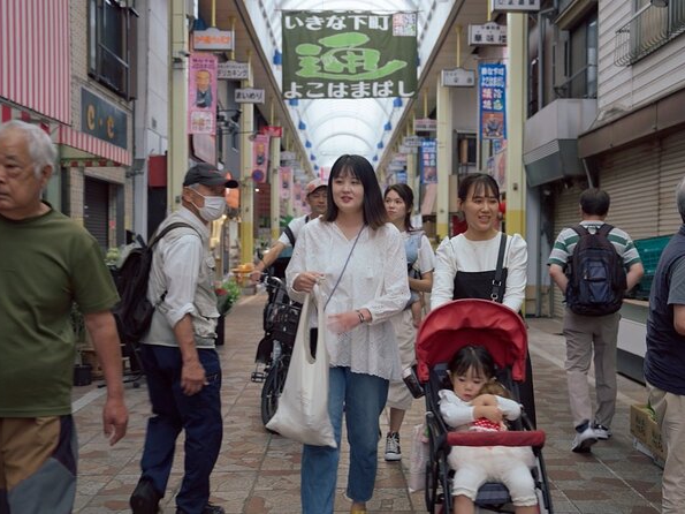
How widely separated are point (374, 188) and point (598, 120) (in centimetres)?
957

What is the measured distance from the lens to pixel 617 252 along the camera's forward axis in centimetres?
558

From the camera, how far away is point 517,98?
50.9 feet

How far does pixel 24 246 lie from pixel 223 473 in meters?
3.03

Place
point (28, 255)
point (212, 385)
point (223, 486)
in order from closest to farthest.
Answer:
point (28, 255) → point (212, 385) → point (223, 486)

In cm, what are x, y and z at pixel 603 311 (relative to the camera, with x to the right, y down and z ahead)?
(191, 40, 550)

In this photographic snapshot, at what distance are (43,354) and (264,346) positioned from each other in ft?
13.4

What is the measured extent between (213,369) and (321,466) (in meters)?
0.82

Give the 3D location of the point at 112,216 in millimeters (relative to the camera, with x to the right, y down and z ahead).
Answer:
(-4310, -765, 14227)

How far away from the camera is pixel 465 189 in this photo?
430cm

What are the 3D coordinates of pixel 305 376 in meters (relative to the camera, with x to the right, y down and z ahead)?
(-0.16, 0.53, 3.38)

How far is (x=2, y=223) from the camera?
2589 mm

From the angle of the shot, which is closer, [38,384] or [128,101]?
[38,384]

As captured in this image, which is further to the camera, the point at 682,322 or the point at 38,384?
the point at 682,322

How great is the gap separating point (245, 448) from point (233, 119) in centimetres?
2143

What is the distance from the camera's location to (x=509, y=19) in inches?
615

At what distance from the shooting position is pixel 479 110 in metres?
16.2

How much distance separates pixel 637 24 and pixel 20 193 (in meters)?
9.97

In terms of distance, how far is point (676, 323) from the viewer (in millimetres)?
3375

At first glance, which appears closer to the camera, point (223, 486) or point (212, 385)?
point (212, 385)

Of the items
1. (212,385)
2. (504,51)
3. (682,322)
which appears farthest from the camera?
(504,51)

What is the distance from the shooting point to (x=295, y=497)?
15.4ft

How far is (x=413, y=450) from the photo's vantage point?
3.87 metres
